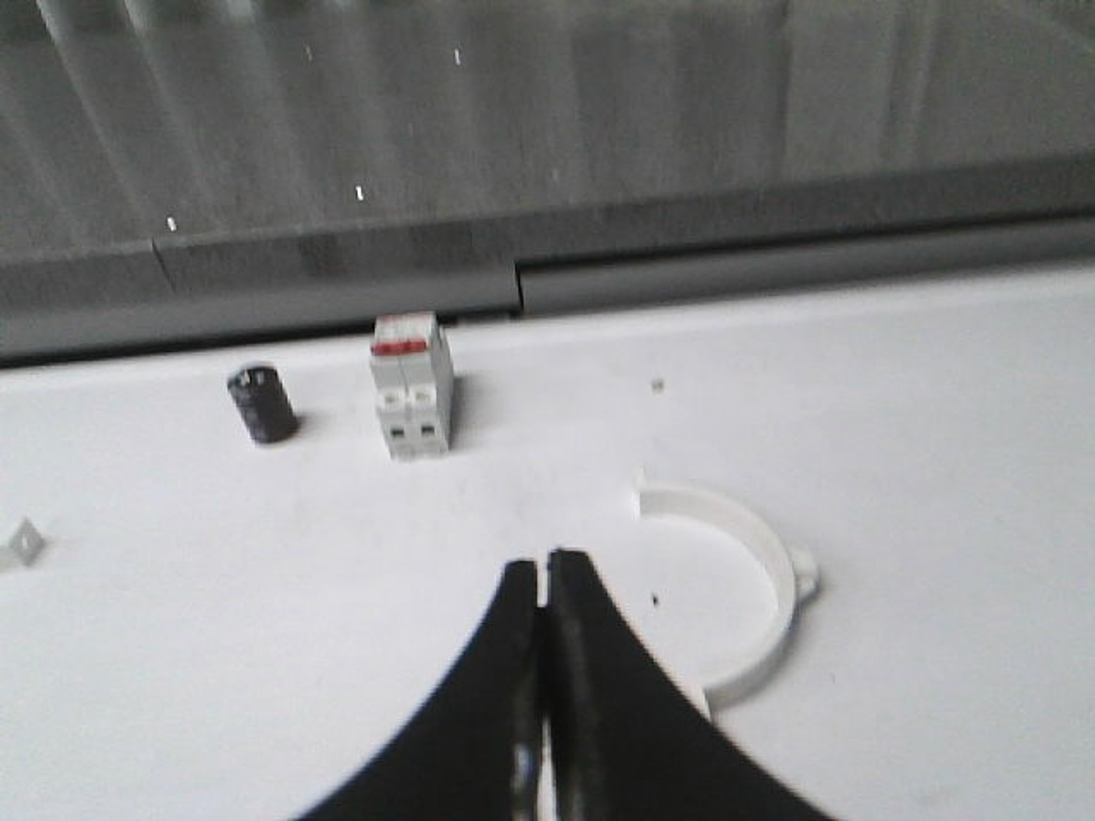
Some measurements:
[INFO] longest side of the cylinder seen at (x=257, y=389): 51 millimeters
